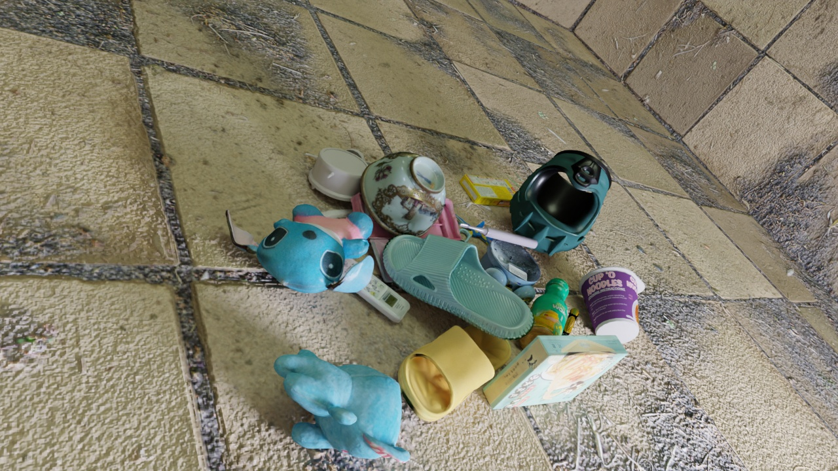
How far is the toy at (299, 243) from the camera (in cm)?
88.5
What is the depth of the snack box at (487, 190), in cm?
140.4
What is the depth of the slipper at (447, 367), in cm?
89.5
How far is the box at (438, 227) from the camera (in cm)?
108.9
